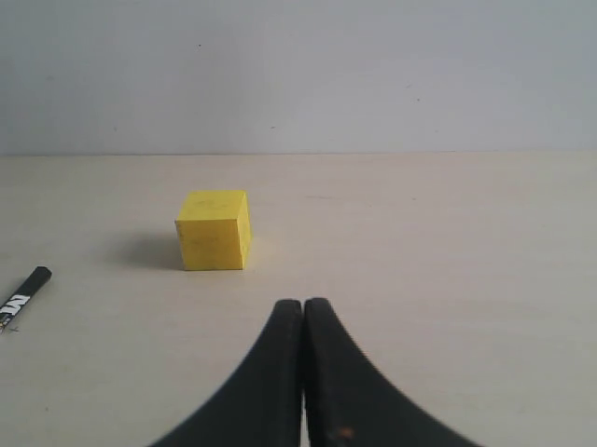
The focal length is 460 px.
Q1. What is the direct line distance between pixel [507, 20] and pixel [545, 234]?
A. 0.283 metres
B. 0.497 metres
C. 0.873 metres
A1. A

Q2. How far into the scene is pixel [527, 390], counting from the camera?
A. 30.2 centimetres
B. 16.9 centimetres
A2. A

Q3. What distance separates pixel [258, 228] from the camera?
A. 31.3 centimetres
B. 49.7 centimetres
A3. B

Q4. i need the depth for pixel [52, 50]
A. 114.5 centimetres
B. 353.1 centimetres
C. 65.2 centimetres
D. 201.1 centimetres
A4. C

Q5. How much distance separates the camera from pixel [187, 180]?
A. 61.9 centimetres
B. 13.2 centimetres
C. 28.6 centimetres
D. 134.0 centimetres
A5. A

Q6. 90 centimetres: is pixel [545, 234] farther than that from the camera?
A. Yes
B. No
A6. B

